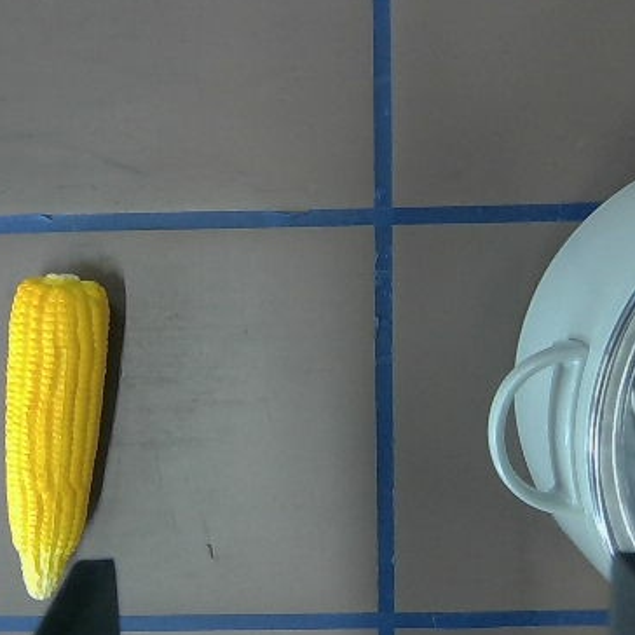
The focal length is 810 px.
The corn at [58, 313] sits 30 cm from the gripper's fingertips.
